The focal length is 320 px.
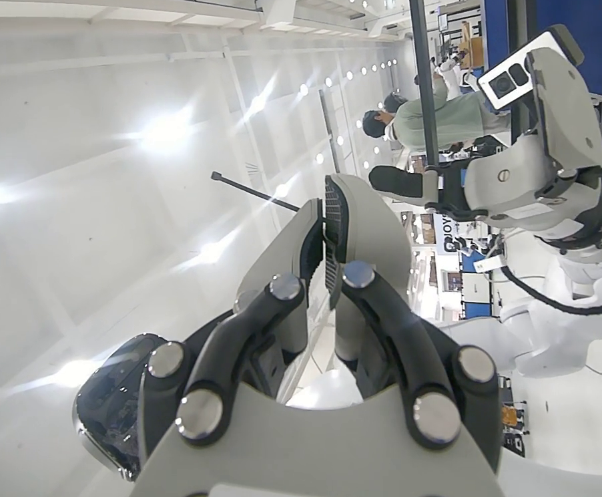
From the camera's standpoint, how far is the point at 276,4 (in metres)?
4.393

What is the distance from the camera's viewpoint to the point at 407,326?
7.6 centimetres

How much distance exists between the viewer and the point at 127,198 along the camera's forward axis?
381.2 centimetres

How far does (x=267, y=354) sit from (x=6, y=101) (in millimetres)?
4246

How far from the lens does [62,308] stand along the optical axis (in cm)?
359.0

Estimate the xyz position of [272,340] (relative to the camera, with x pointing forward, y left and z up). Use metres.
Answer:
(0.087, 0.006, -0.023)

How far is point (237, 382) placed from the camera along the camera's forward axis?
7.3 centimetres

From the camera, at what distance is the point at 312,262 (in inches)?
4.35

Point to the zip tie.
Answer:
(250, 189)

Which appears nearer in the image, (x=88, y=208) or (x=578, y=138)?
(x=578, y=138)

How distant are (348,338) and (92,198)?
4.216 metres

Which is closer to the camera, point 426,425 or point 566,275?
point 426,425

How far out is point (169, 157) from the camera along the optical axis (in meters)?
4.058

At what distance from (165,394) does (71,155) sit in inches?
166.26

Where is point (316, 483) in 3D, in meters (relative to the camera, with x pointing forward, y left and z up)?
(0.059, -0.003, -0.040)

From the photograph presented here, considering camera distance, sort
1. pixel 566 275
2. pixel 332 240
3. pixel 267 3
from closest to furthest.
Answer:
pixel 332 240
pixel 566 275
pixel 267 3

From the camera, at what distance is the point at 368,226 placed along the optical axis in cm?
9.9

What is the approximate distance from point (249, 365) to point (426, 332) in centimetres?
4.2
